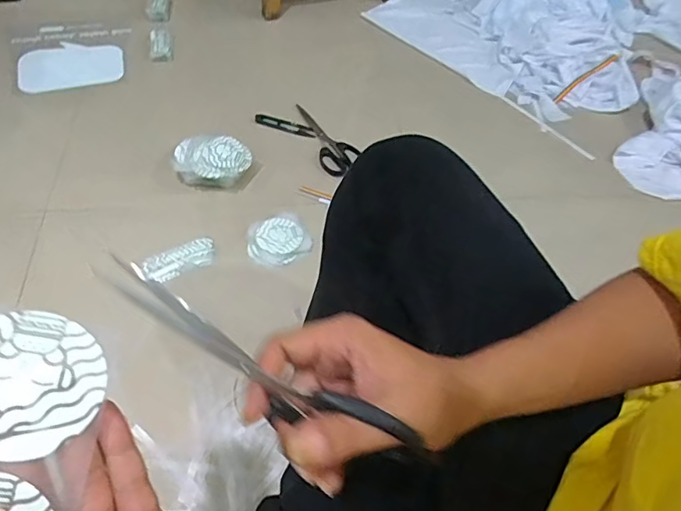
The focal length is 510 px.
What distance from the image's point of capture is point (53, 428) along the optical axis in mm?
213

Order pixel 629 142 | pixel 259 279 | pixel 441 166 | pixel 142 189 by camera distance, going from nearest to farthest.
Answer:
1. pixel 441 166
2. pixel 259 279
3. pixel 142 189
4. pixel 629 142

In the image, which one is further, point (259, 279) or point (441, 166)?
point (259, 279)

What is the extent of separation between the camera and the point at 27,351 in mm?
222

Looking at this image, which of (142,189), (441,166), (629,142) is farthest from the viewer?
(629,142)

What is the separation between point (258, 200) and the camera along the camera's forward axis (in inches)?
32.44

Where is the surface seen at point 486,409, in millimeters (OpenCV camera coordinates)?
(92, 98, 334)

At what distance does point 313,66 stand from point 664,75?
2.381 feet

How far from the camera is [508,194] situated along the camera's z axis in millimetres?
914

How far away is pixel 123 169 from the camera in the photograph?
860 millimetres

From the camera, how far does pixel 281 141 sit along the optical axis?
894 mm

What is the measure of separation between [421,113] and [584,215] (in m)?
0.374

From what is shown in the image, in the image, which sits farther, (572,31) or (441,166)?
(572,31)

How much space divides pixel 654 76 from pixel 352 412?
112.5 centimetres

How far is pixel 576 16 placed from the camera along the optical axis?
3.861 ft

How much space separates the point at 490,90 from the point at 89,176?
78.8 cm

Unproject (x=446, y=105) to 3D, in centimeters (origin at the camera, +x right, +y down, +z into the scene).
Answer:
(21.1, -30.4, 105.5)

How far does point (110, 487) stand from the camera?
226 millimetres

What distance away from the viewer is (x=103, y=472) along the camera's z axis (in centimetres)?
22.4

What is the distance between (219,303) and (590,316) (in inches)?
18.62

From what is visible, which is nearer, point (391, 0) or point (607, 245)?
point (607, 245)

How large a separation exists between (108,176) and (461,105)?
0.685 m

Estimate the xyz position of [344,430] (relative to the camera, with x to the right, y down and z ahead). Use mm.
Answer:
(1, 89, 260)
